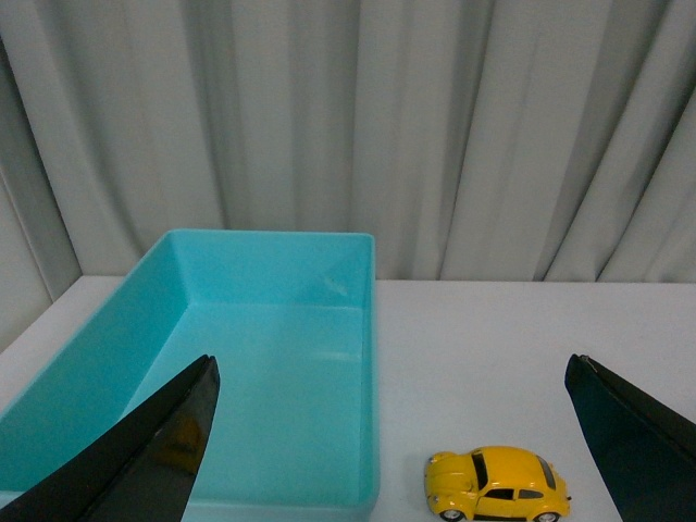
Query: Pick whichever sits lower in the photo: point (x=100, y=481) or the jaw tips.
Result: Point (x=100, y=481) is lower in the photo.
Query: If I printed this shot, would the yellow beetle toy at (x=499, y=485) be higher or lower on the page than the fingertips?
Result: In the shot, the yellow beetle toy at (x=499, y=485) appears lower than the fingertips.
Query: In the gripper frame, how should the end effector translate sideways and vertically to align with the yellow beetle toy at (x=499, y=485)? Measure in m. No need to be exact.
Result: In the tool frame, pointing the fingers straight at the yellow beetle toy at (x=499, y=485) calls for a shift of 0.10m right and 0.22m down.
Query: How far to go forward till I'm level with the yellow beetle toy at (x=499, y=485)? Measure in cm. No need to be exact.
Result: Something like 11cm.
